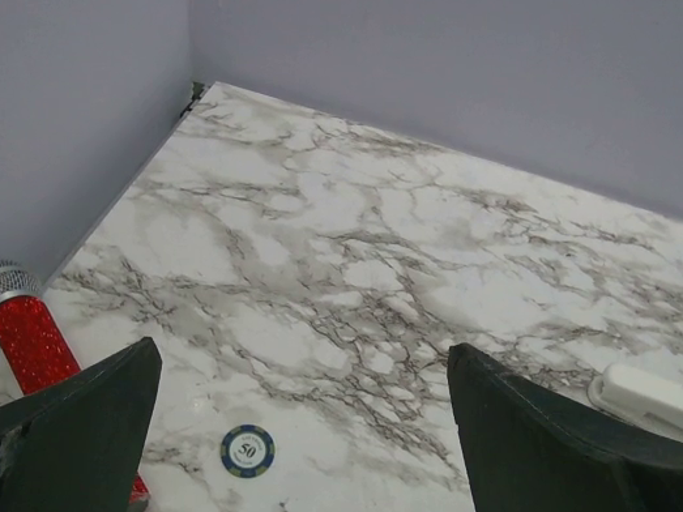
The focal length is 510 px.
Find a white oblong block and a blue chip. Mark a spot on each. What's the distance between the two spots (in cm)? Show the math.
White oblong block: at (664, 404), depth: about 41.1 cm
Blue chip: at (247, 451), depth: about 37.7 cm
Gap in the image plane: about 33.4 cm
Depth gap = 41.1 - 37.7 = 3.4 cm
Distance = sqrt(gap in the image plane^2 + depth gap^2) = sqrt(33.4^2 + 3.4^2) = 33.6 cm
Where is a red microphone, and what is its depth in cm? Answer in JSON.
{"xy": [33, 345], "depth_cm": 36.5}
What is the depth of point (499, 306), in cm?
50.4
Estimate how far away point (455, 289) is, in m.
0.509
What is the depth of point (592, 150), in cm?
62.5
